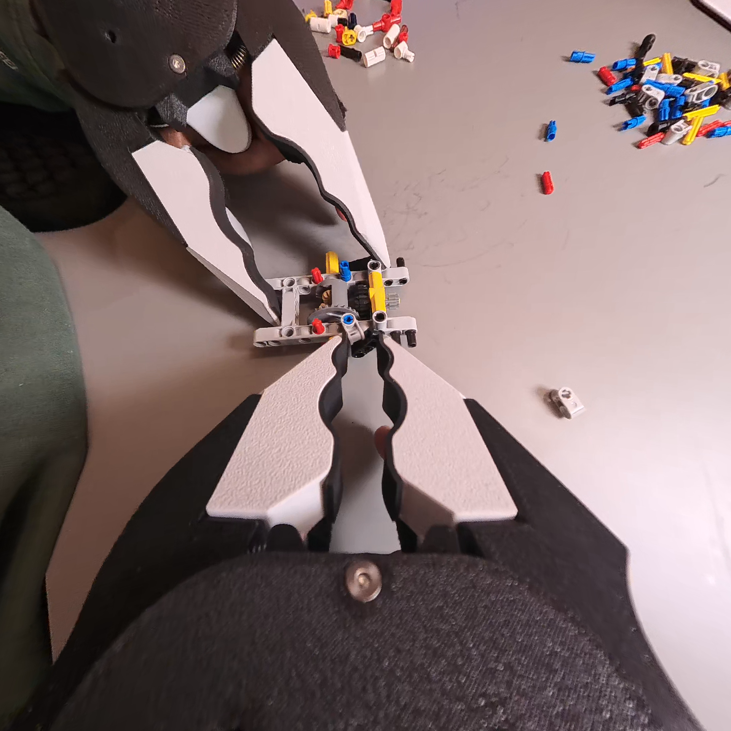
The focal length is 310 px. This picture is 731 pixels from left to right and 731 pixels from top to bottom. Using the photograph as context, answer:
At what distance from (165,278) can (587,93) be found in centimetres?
32.2

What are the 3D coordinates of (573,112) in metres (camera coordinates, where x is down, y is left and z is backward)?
(-0.177, -0.146, -0.215)

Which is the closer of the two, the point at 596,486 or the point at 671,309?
the point at 596,486

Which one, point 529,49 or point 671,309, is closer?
point 671,309

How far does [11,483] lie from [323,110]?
0.221 m

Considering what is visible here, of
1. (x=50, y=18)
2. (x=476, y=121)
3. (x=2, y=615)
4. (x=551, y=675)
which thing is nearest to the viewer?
(x=551, y=675)

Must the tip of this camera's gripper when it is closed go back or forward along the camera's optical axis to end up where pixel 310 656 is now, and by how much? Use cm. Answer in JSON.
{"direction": "back", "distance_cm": 11.1}

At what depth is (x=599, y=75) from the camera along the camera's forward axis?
222 mm

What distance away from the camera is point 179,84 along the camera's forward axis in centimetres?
12.4

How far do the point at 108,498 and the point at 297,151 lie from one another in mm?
201

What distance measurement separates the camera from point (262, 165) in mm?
191

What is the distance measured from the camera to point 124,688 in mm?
39

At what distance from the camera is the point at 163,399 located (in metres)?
0.177

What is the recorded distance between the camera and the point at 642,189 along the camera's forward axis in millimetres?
193

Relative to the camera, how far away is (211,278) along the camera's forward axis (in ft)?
0.652

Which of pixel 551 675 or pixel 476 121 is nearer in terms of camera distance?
pixel 551 675

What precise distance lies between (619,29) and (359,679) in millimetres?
407

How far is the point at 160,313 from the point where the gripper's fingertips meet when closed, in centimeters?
13.8

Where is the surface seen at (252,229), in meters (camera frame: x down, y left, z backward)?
(-0.092, 0.077, -0.207)

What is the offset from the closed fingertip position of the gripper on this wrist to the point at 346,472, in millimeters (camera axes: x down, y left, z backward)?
(70, 10, -6)

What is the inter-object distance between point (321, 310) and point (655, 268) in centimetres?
19.3

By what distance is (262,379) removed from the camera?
0.176 meters

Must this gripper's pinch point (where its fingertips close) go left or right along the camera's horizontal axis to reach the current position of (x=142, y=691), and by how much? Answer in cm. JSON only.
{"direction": "left", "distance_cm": 2.8}

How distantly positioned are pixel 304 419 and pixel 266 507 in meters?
0.027

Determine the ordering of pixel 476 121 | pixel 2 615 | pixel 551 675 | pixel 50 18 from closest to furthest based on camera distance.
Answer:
pixel 551 675 → pixel 50 18 → pixel 2 615 → pixel 476 121

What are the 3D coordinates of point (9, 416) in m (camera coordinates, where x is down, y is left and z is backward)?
(0.024, 0.171, -0.147)

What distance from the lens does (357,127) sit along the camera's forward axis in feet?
0.746
